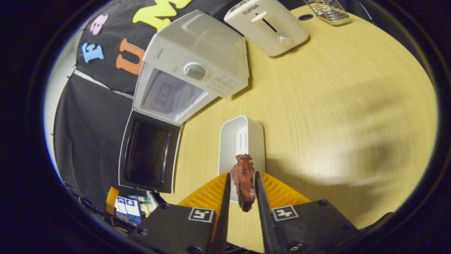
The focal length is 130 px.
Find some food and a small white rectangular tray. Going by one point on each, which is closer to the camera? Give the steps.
Food: at (243, 169), depth: about 12.5 cm
Small white rectangular tray: at (241, 130), depth: about 24.6 cm
Compare the depths: 12.5 < 24.6
Closer: food
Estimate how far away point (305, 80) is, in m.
0.203
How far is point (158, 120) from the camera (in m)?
0.470
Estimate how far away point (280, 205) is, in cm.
7.3
